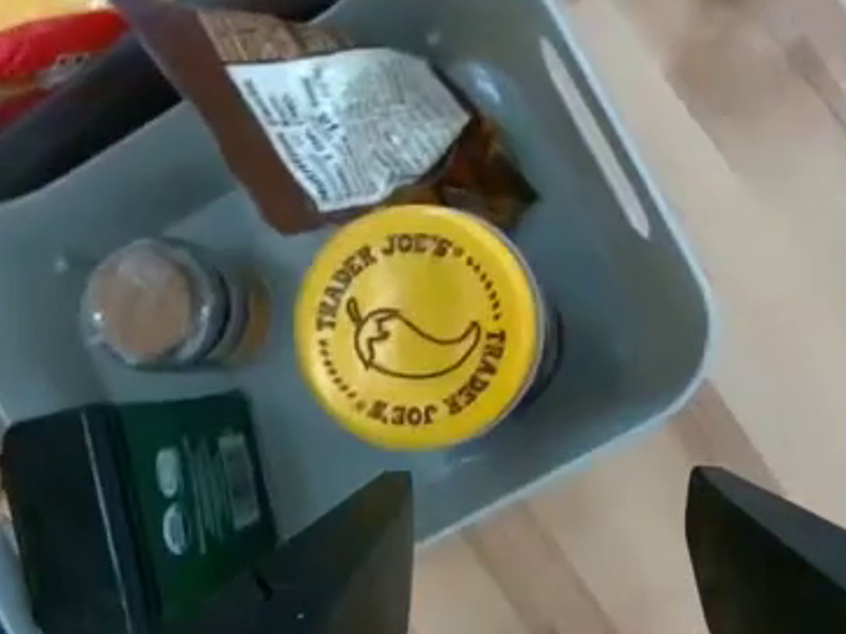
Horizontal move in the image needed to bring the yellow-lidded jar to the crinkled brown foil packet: left.
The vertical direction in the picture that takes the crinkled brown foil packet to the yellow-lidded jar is down.
